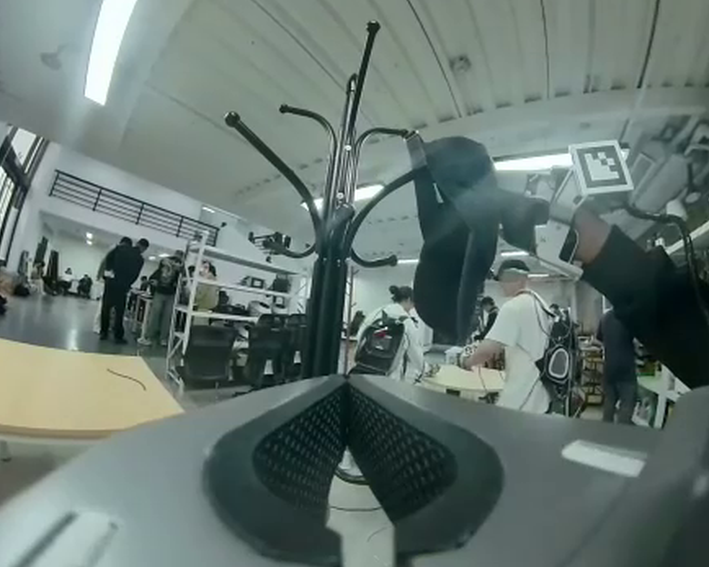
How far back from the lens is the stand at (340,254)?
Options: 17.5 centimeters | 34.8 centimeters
34.8 centimeters
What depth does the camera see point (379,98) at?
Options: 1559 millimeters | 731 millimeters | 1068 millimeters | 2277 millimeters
1559 millimeters
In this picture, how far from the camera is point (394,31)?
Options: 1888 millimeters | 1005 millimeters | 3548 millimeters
1005 millimeters
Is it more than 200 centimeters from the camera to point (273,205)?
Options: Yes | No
Yes
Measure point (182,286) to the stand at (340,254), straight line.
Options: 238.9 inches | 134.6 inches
134.6 inches
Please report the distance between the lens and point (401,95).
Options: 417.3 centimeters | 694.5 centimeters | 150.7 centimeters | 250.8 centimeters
150.7 centimeters
